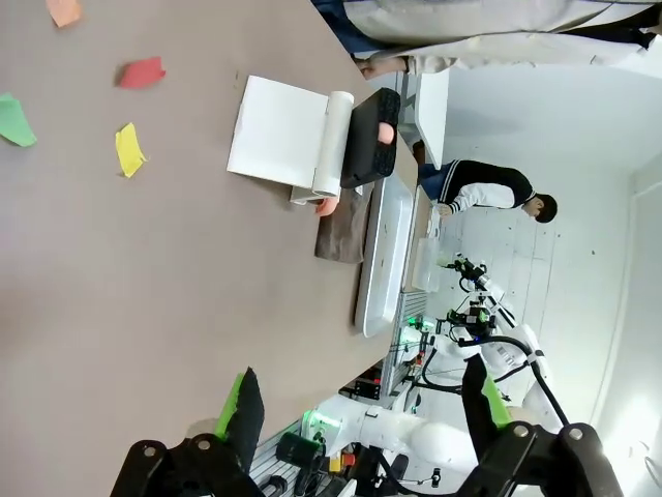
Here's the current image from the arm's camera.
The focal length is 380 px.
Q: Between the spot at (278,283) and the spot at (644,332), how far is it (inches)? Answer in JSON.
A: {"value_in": 123}
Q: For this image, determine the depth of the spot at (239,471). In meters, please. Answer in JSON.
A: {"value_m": 0.08}
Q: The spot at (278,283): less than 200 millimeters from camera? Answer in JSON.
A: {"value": false}
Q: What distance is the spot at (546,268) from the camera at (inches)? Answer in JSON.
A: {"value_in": 124}
